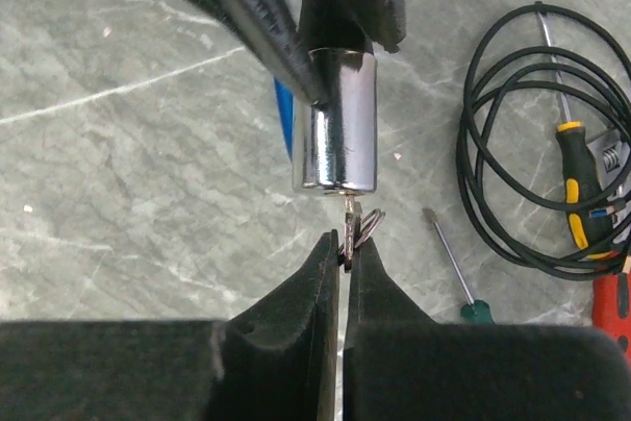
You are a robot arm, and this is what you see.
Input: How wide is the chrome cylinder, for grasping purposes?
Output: Approximately 0.9 in.
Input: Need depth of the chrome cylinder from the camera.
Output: Approximately 4.8 in.
